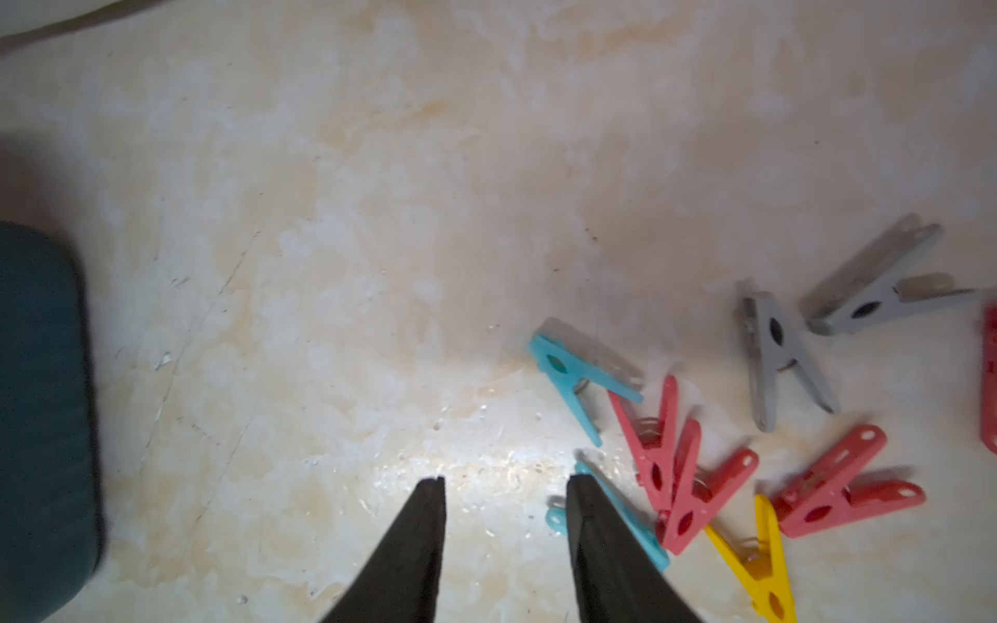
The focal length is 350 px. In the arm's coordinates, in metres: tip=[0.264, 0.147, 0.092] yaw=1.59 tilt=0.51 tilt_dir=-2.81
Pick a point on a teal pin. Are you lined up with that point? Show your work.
Teal pin: pixel (575, 377)
Spot straight below the gripper: (539, 418)
Gap right in the image ≈ 0.018 m
Gap up in the image ≈ 0.022 m
Image right, in the arm's axes = (cos(yaw), sin(yaw)) = (cos(1.59), sin(1.59)) = (-0.019, 1.000)
Image up, in the arm's axes = (-sin(yaw), cos(yaw)) = (-1.000, -0.019)
Move = gap right · image right + gap up · image up = 0.018 · (-0.019, 1.000) + 0.022 · (-1.000, -0.019) = (-0.022, 0.018) m
Goal = tip + move = (0.264, 0.147) + (-0.022, 0.018) = (0.242, 0.165) m
Distance to move = √((-0.022)² + 0.018²) = 0.028 m
Lined up (within 0.02 m)? 0.028 ≥ 0.02, so no
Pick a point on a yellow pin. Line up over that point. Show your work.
Yellow pin: pixel (760, 561)
Spot straight below the gripper: (539, 418)
Gap right in the image ≈ 0.101 m
Gap up in the image ≈ -0.055 m
Image right, in the arm's axes = (cos(yaw), sin(yaw)) = (cos(1.59), sin(1.59)) = (-0.019, 1.000)
Image up, in the arm's axes = (-sin(yaw), cos(yaw)) = (-1.000, -0.019)
Move = gap right · image right + gap up · image up = 0.101 · (-0.019, 1.000) + (-0.055) · (-1.000, -0.019) = (0.053, 0.102) m
Goal = tip + move = (0.264, 0.147) + (0.053, 0.102) = (0.317, 0.249) m
Distance to move = √(0.053² + 0.102²) = 0.115 m
Already lined up (within 0.02 m)? 0.115 ≥ 0.02, so no
